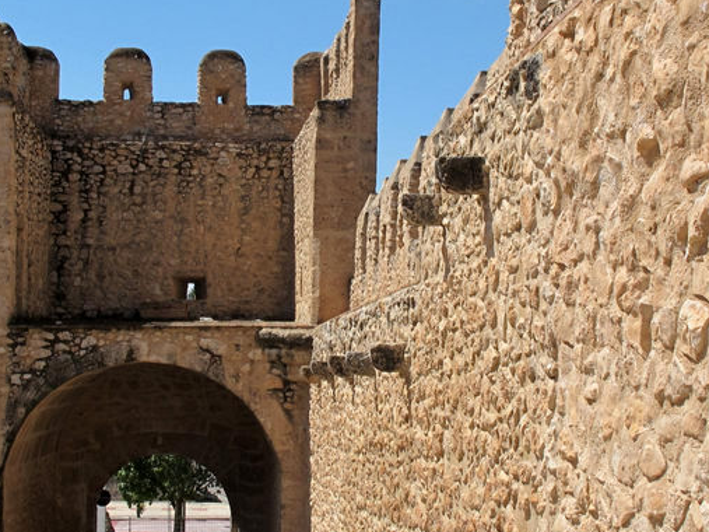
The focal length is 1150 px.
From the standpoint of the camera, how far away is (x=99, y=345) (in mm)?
13375

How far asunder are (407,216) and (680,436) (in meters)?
3.55

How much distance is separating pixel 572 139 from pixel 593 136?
223 millimetres

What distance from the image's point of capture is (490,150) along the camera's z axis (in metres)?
5.26

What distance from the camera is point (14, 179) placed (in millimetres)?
13462

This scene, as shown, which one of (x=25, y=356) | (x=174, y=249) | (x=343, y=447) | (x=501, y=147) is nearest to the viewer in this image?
(x=501, y=147)

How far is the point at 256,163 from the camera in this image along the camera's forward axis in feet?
51.2

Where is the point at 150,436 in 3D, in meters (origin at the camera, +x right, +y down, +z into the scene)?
(-3.05, 2.54, 17.27)

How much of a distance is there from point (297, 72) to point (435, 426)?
10139mm

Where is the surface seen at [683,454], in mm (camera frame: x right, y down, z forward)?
(867, 496, 3021)

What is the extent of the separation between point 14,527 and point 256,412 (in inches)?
127

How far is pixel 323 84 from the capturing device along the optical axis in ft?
51.2

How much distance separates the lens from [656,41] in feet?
10.5

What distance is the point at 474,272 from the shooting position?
5495mm

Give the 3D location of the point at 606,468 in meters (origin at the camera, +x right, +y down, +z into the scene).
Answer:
(0.80, 0.64, 3.62)

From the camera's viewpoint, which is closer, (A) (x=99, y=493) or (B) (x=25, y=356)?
(B) (x=25, y=356)

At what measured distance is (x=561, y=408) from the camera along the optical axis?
4129 millimetres

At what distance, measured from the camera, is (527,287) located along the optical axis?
4.56 m

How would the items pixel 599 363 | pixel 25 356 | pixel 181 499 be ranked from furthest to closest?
pixel 181 499 → pixel 25 356 → pixel 599 363

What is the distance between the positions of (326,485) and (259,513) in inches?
216

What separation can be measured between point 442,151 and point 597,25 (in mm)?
2732

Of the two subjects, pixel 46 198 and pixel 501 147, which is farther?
pixel 46 198

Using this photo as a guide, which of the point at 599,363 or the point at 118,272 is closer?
the point at 599,363
